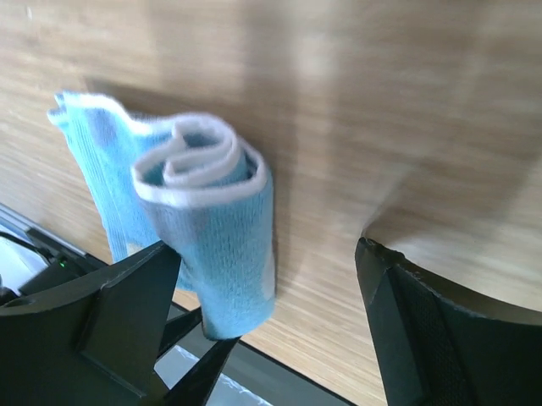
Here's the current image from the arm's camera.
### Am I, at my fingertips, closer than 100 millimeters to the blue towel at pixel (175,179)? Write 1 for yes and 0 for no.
1

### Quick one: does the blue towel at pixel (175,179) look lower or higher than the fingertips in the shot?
higher

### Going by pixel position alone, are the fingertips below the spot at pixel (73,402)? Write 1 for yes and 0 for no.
0

